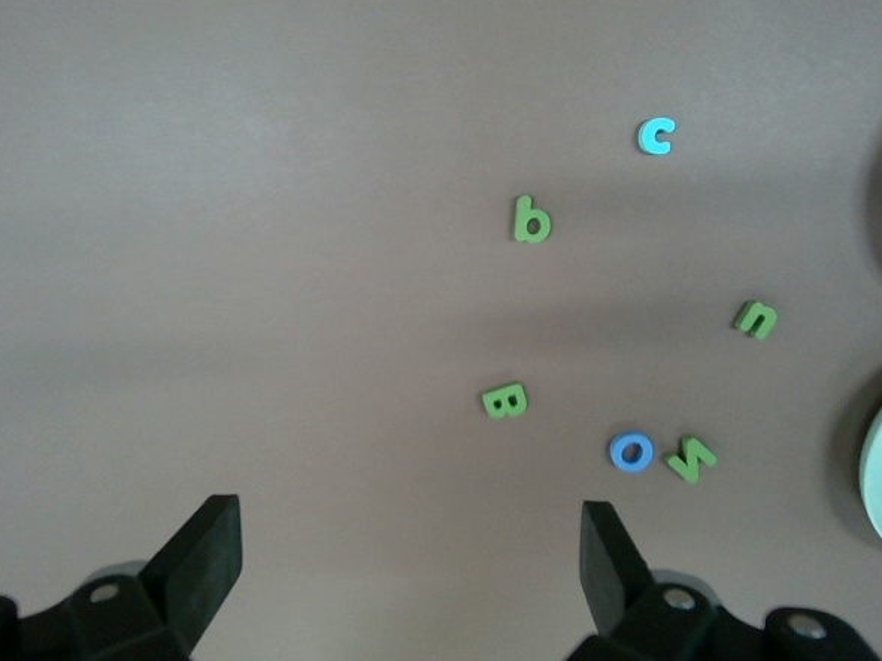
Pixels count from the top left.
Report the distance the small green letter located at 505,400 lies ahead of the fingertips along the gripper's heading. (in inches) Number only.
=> 11.1
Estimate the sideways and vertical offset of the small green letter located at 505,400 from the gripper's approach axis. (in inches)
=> right: 2.1 / down: 1.3
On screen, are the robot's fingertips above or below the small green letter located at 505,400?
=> below
